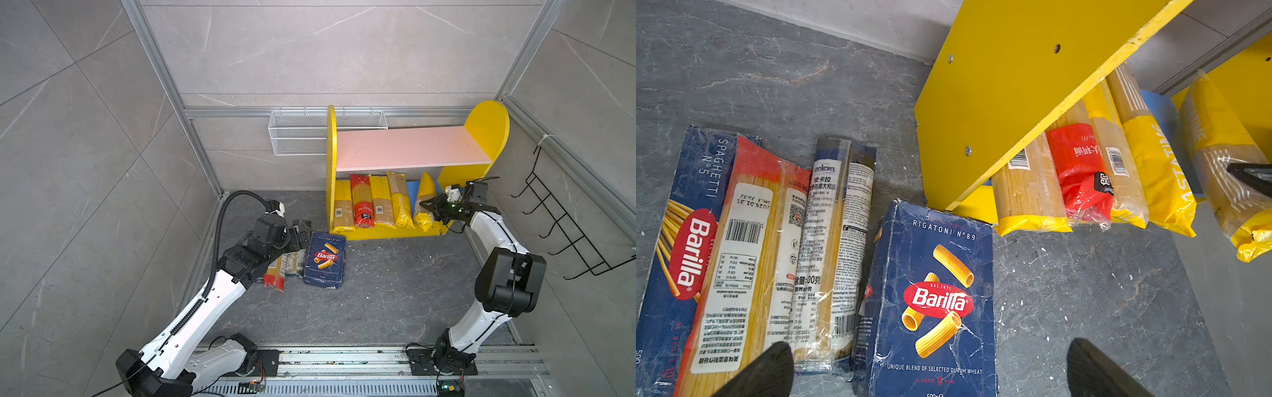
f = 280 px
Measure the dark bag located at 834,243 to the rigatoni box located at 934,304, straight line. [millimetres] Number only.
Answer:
131
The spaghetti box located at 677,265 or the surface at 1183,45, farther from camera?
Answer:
surface at 1183,45
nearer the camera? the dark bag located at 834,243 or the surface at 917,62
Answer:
dark bag located at 834,243
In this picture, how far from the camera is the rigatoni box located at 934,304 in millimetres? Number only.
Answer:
292
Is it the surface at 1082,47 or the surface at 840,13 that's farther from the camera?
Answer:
surface at 840,13
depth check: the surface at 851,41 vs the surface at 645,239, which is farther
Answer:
surface at 851,41
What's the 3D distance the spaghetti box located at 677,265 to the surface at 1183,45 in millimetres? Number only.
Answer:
927
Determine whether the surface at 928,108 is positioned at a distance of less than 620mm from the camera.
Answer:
Yes.
